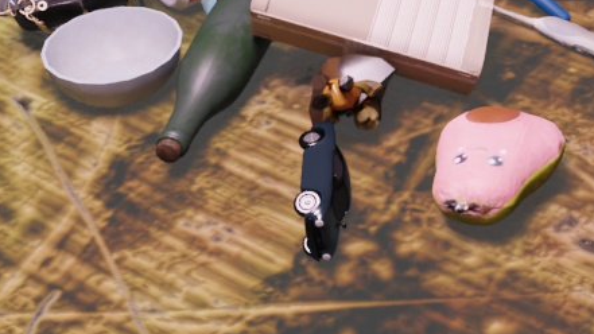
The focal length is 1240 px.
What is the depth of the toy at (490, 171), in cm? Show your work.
Opposite edges: (435, 156), (561, 156)
True size ≈ 8.7 cm
Size in pixels = 561 − 435 = 126 px
Distance from the camera = focal length × true size / size in pixels = 1240 × 8.7 / 126 = 85.6 cm
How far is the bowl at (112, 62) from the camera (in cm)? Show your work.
Opposite edges: (41, 56), (179, 56)
True size ≈ 10.9 cm
Size in pixels = 179 − 41 = 138 px
Distance from the camera = focal length × true size / size in pixels = 1240 × 10.9 / 138 = 97.9 cm
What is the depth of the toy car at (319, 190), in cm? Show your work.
Opposite edges: (329, 121), (317, 259)
True size ≈ 9.4 cm
Size in pixels = √((329 − 317)² + (259 − 121)²) = 139 px
Distance from the camera = focal length × true size / size in pixels = 1240 × 9.4 / 139 = 83.9 cm
